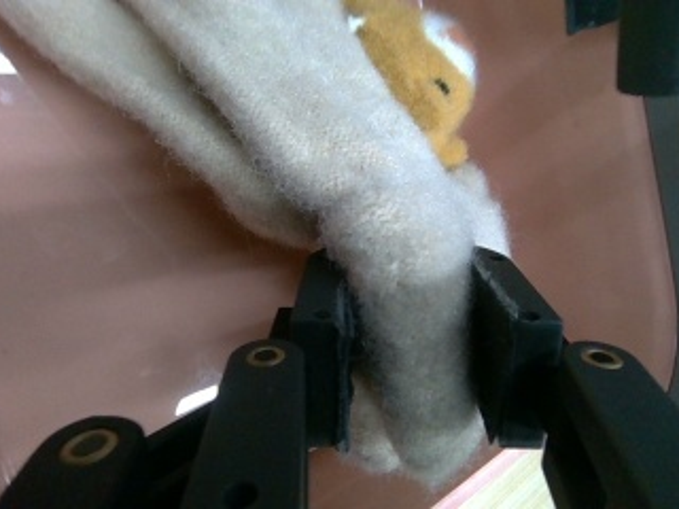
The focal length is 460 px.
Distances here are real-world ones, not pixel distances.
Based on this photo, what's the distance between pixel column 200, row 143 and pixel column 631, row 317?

about 150 millimeters

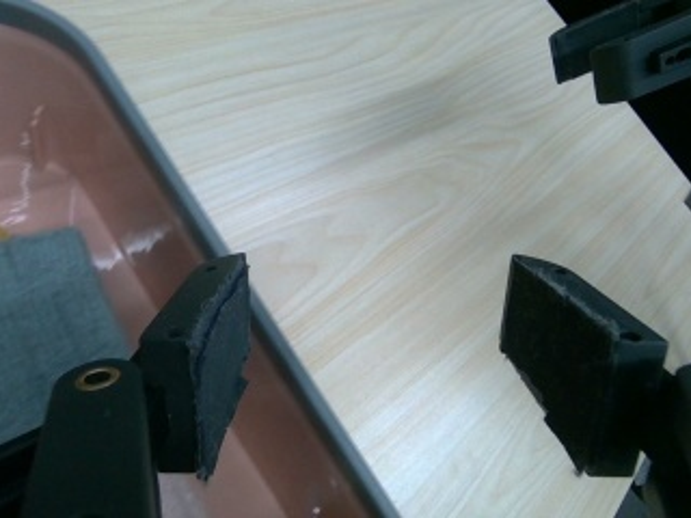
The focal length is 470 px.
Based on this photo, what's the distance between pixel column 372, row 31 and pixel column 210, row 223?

about 288 millimeters

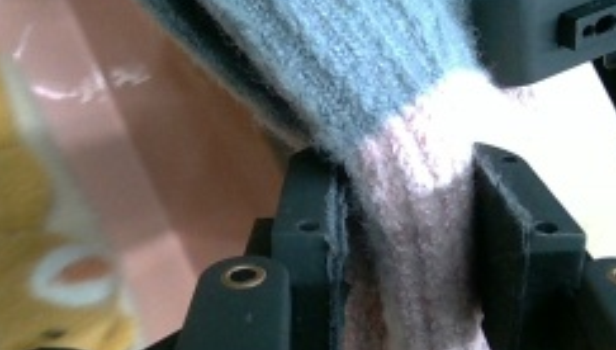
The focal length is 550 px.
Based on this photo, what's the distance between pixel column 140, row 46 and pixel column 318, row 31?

about 148 millimeters

